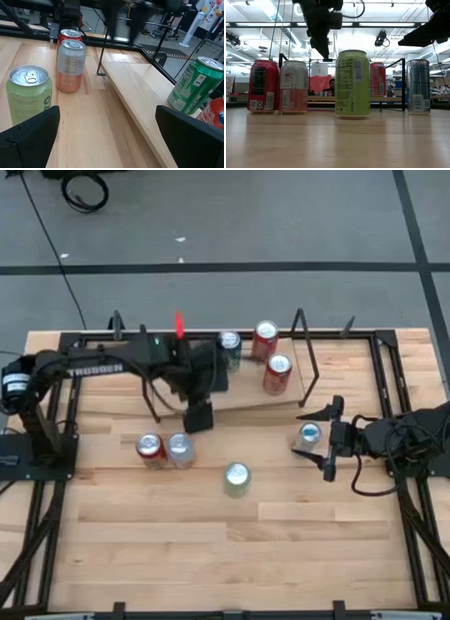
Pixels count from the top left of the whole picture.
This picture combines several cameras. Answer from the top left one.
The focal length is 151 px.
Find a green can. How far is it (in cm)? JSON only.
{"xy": [197, 86], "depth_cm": 29.0}
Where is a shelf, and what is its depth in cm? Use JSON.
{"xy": [143, 94], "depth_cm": 38.0}
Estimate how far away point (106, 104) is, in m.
0.39
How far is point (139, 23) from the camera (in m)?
0.28
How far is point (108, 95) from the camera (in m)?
0.42
